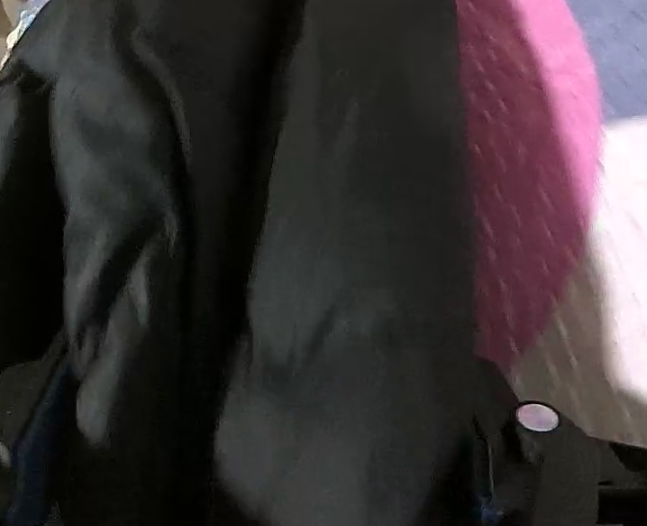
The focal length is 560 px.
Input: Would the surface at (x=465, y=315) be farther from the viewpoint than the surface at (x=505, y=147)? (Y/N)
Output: N.
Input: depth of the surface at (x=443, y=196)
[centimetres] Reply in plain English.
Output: Along the camera's viewing axis, the surface at (x=443, y=196) is 10.2 centimeters out.
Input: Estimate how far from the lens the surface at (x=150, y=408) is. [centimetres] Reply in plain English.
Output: In camera coordinates, the surface at (x=150, y=408) has a depth of 9.4 centimeters.
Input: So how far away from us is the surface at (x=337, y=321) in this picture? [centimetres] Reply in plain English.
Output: In camera coordinates, the surface at (x=337, y=321) has a depth of 9.2 centimeters.
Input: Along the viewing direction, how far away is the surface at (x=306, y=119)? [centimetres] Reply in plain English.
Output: In this image, the depth of the surface at (x=306, y=119) is roughly 10.5 centimeters.
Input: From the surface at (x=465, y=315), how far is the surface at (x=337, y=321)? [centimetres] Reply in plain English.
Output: Measured in 3D, the distance from the surface at (x=465, y=315) to the surface at (x=337, y=321) is 2.3 centimeters.
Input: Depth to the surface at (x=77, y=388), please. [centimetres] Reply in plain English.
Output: Measured from the camera, the surface at (x=77, y=388) is 9.5 centimeters away.
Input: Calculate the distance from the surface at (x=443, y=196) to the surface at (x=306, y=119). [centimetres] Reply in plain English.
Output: The estimated distance from the surface at (x=306, y=119) to the surface at (x=443, y=196) is 3.0 centimeters.
